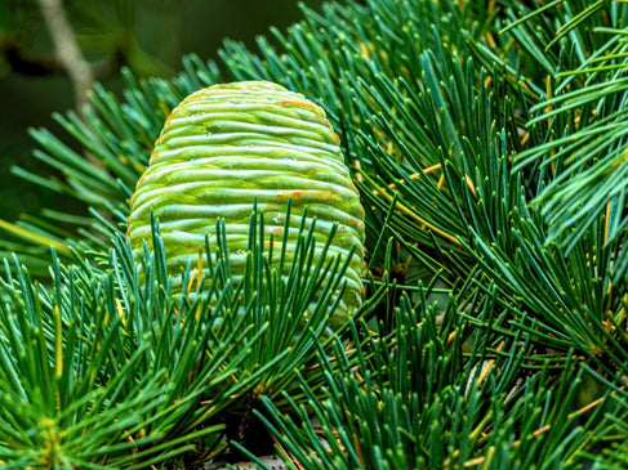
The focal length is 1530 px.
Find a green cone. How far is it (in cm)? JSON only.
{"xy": [249, 174], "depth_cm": 31.9}
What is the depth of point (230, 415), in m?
0.308
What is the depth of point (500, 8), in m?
0.403
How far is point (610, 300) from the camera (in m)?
0.313
